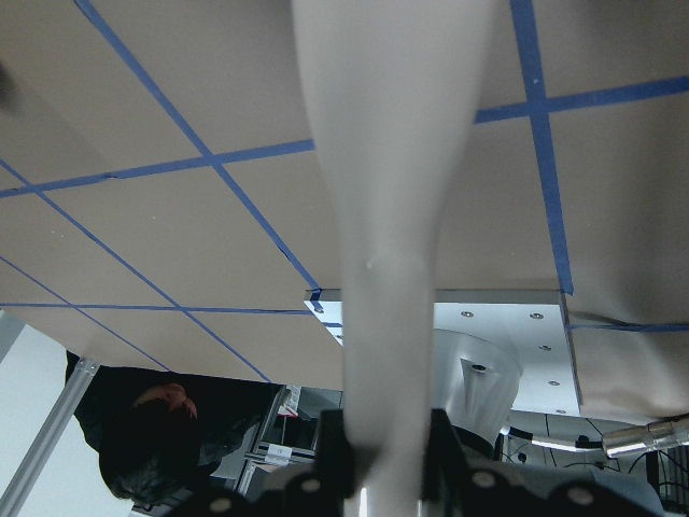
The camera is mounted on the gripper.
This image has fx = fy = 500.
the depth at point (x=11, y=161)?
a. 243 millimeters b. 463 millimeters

b

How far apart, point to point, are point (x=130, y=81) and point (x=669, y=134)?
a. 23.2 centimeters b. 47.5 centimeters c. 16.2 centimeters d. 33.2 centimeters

d

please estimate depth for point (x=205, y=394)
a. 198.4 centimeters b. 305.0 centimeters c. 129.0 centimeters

c

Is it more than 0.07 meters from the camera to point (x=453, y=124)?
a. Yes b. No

a

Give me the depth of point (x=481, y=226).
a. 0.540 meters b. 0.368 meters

b

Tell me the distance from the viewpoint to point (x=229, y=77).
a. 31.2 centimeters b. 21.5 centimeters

a

